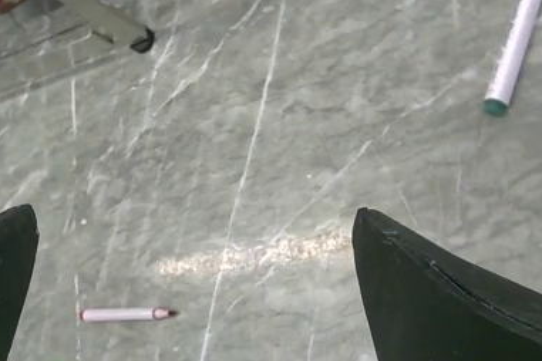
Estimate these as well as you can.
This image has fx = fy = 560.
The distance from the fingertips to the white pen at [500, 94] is 9.8 inches.
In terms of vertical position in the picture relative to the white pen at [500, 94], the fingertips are further down.
